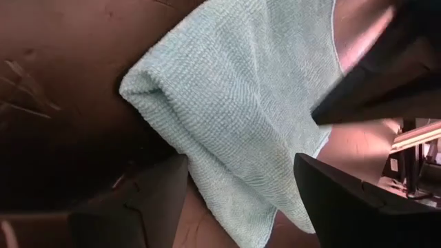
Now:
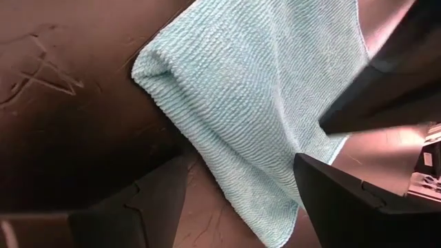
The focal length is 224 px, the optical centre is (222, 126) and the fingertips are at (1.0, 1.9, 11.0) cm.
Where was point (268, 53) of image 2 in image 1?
[248, 70]
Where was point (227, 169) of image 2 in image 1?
[210, 180]
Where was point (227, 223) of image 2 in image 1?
[207, 232]
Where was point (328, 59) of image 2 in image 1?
[305, 74]
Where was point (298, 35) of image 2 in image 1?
[277, 52]
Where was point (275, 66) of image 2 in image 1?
[255, 81]
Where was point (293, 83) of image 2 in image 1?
[272, 96]
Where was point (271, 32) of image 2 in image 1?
[252, 51]
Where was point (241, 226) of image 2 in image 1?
[221, 234]
